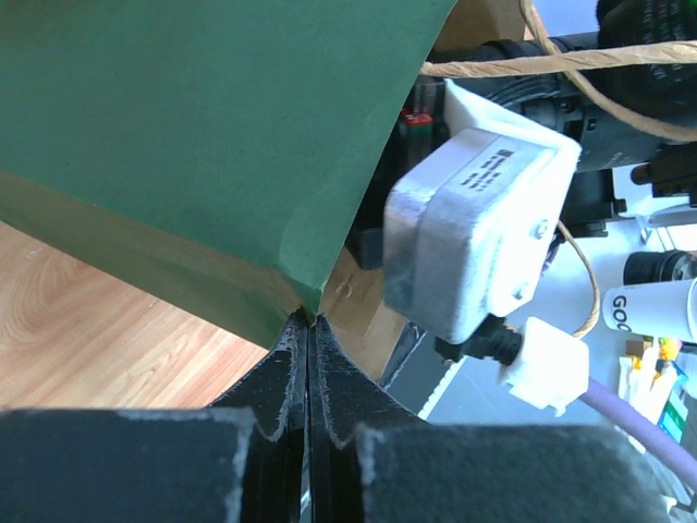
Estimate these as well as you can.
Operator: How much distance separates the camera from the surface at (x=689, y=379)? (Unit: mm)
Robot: 785
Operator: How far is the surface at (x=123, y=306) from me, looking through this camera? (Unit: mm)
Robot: 336
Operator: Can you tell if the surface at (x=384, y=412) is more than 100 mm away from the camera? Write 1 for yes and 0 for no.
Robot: 0
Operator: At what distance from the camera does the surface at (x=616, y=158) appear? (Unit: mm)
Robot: 203
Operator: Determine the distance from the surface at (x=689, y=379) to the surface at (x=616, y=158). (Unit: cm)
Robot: 76.0
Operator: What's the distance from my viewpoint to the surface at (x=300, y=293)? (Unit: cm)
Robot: 12.0
